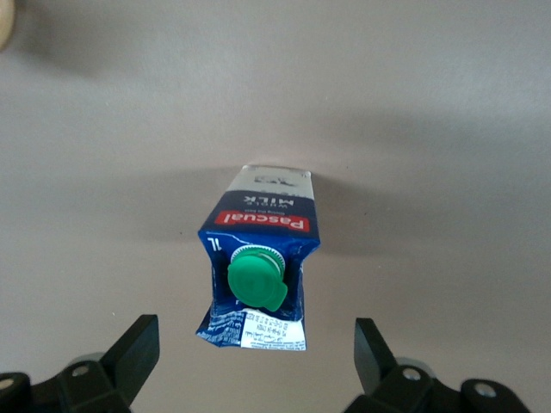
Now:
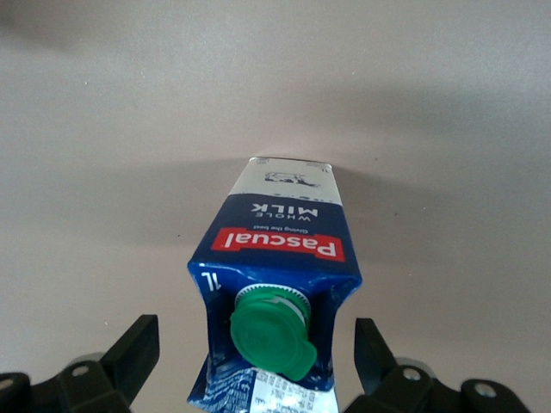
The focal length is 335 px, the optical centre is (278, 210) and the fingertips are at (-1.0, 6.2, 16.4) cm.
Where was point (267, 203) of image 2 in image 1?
[255, 196]
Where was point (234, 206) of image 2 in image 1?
[230, 198]
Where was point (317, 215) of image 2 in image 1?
[293, 204]
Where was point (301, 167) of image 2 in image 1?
[285, 173]
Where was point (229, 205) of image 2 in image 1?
[226, 197]
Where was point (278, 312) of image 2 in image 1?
[261, 262]
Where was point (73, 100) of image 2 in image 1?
[95, 117]
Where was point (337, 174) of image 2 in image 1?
[314, 179]
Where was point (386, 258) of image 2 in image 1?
[357, 251]
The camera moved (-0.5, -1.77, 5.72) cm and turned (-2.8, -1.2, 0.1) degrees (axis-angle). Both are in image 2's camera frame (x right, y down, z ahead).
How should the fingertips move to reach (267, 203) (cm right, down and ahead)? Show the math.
In image 1: (255, 196)
Lens distortion: small
With the camera's turn undone = (255, 196) rotated by (2.8, 1.2, -0.1) degrees = (262, 180)
Disparity in y = 180 − 203 = -23 px
Pixels from centre = 180 − 210 = -30 px
Depth = (focal length × move down − pixels from centre × move ahead) / disparity = (335 × (-1.77) − (-30) × 5.72) / (-23) = (-592.95 − (-171.6)) / (-23) = -421.35 / (-23) = 18.3 cm
Right of the camera = (x − centre x) × depth / focal length = (267 − 278) × 18.3 / 335 = -0.6 cm
Down from the camera = (y − centre y) × depth / focal length = (203 − 210) × 18.3 / 335 = -0.4 cm
From the fingertips = (right, down, depth) − fingertips = (-0.6, -0.4, 18.3) − (-1.0, 6.2, 16.4) = (0.4, -6.6, 1.9) cm
If I closed now, would that point be between the fingertips? no
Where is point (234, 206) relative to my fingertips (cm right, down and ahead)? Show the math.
In image 1: (230, 198)
Lens distortion: small
With the camera's turn undone = (230, 198) rotated by (2.8, 1.2, -0.1) degrees = (237, 182)
Disparity in y = 182 − 206 = -24 px
Pixels from centre = 182 − 210 = -28 px
Depth = (focal length × move down − pixels from centre × move ahead) / disparity = (335 × (-1.77) − (-28) × 5.72) / (-24) = (-592.95 − (-160.16)) / (-24) = -432.79 / (-24) = 18.0 cm
Right of the camera = (x − centre x) × depth / focal length = (234 − 278) × 18.0 / 335 = -2.4 cm
Down from the camera = (y − centre y) × depth / focal length = (206 − 210) × 18.0 / 335 = -0.2 cm
From the fingertips = (right, down, depth) − fingertips = (-2.4, -0.2, 18.0) − (-1.0, 6.2, 16.4) = (-1.4, -6.4, 1.6) cm
If I closed now, would that point be between the fingertips? no
